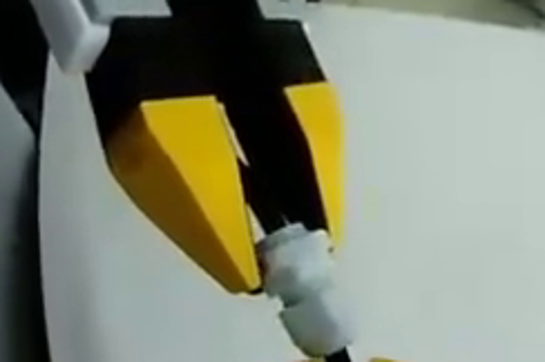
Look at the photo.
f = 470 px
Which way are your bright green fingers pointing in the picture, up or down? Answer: Your fingers are yellow and black rather than green, and they point down.
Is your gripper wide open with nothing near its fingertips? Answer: No, there is a fitting right at the fingertips.
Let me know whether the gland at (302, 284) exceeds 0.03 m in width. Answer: no
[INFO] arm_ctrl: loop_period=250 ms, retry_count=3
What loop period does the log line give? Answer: 250 ms
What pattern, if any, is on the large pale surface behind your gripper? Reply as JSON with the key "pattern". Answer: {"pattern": "plain"}
